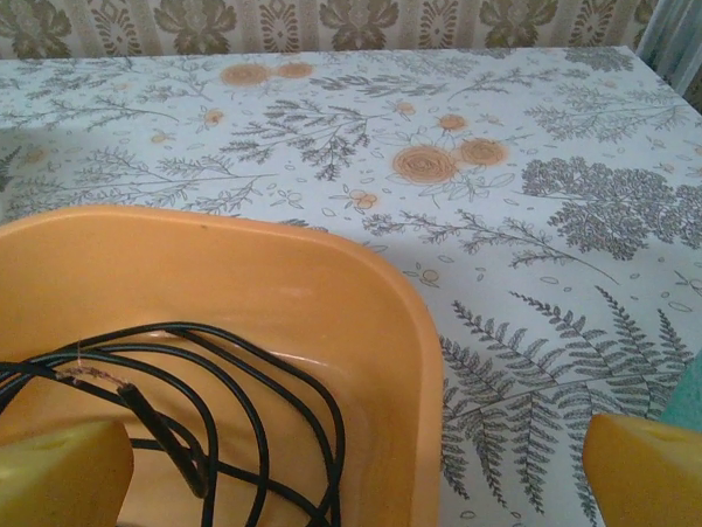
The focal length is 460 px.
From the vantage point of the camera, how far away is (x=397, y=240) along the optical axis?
0.797 feet

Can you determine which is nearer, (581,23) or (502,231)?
(502,231)

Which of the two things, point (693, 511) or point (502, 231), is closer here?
point (693, 511)

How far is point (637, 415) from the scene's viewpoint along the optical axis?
0.18 metres

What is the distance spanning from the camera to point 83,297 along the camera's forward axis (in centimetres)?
17.7

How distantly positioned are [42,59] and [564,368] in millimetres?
484

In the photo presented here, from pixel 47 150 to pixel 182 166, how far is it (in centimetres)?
9.7

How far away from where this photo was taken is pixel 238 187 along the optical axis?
0.27m

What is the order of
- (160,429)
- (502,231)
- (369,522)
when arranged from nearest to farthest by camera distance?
(160,429), (369,522), (502,231)

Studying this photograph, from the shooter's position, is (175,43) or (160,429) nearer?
(160,429)

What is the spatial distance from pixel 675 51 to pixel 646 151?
18.0cm

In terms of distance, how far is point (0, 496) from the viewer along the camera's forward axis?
0.07 metres

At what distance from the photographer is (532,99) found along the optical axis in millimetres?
344

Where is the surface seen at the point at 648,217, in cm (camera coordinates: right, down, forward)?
(16.8, -2.6, 25.5)

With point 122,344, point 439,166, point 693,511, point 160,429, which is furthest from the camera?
point 439,166

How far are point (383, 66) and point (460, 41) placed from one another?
0.09 metres

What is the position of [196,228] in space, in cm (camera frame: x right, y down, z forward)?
(-5.3, -1.2, 15.6)

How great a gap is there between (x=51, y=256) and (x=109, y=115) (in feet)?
0.68

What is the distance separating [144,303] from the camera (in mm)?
187

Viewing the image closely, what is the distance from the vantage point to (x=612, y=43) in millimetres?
426

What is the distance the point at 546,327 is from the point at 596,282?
42 mm

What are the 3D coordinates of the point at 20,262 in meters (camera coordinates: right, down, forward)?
(-0.116, 0.000, 0.158)

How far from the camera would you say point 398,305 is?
13.6cm
